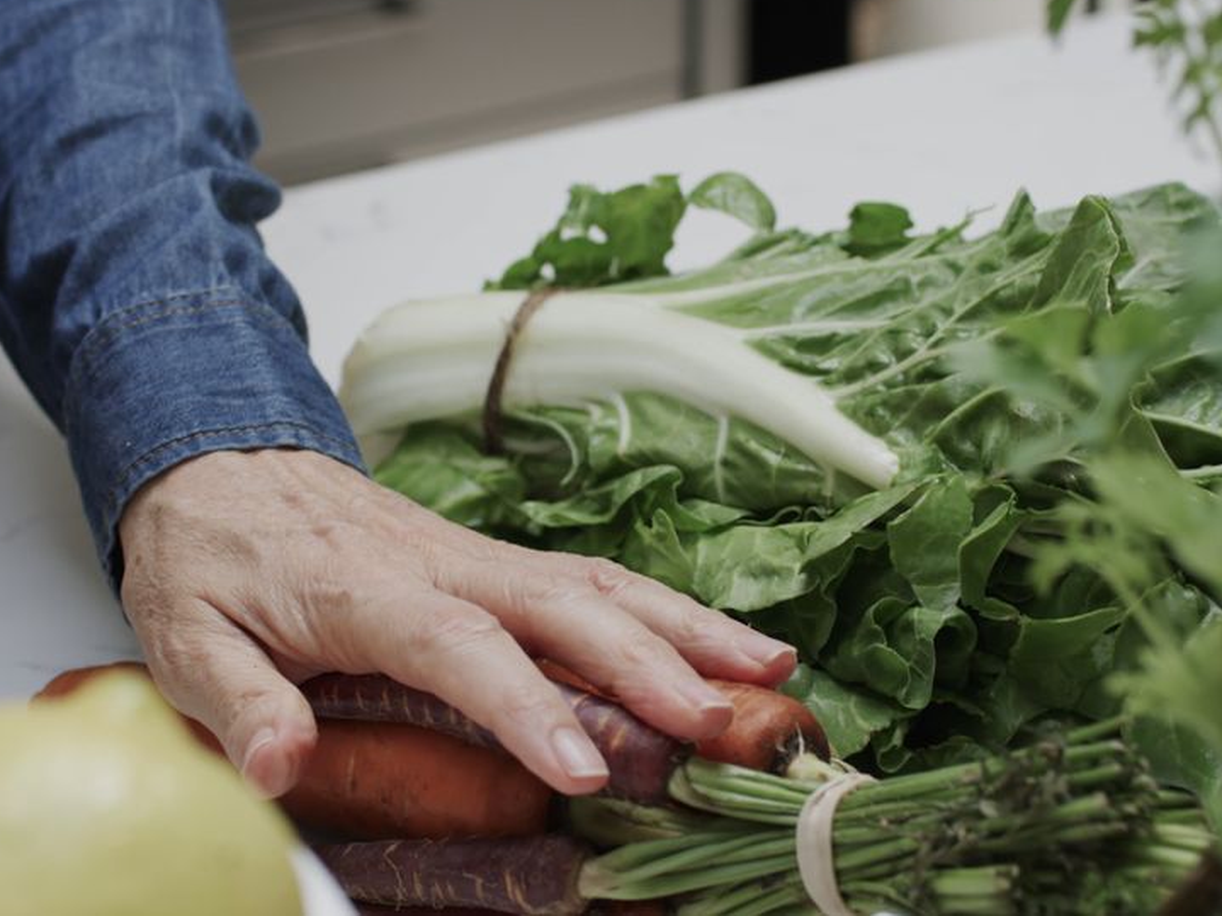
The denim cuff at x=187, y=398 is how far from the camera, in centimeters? 88.1 cm.
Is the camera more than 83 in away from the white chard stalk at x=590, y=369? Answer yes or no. No.
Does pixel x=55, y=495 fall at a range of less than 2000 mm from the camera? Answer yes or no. Yes.
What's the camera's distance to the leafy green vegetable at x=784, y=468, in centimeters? 88.1 cm.
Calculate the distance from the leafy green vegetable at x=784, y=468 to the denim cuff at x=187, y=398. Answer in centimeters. 17.4 cm.
